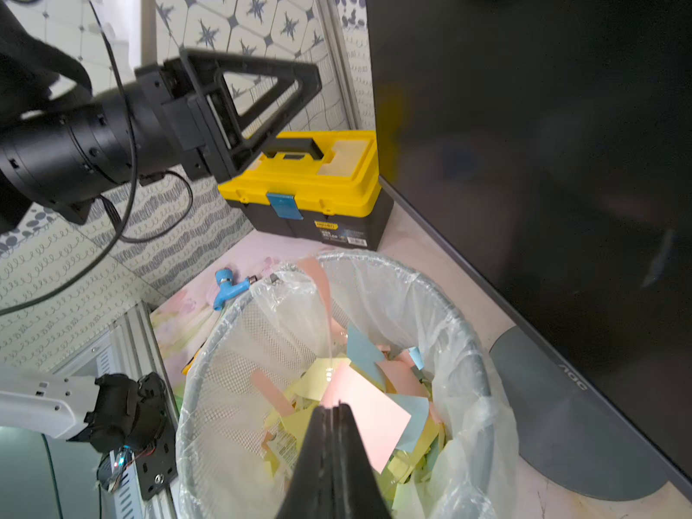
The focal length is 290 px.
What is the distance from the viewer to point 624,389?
0.221 m

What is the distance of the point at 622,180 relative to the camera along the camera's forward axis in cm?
15.9

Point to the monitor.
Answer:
(568,180)

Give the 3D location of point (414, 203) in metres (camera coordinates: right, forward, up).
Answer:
(0.087, 0.382, 0.069)

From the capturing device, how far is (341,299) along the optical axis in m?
0.317

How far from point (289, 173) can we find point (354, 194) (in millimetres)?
144

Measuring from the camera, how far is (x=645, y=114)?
14.0 cm

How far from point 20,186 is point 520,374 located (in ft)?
1.858

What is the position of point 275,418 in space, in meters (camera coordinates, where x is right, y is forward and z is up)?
(-0.076, 0.307, -0.157)

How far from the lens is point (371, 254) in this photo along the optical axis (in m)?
0.273

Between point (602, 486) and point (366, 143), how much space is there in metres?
0.541

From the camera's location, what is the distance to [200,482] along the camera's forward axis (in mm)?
205

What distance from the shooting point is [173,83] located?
15.9cm

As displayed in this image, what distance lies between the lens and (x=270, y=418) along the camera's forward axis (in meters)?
0.309

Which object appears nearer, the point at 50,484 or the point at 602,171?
the point at 602,171

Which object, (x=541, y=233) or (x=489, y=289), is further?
(x=489, y=289)

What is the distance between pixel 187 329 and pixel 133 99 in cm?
55.2

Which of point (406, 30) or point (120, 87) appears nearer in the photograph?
point (120, 87)
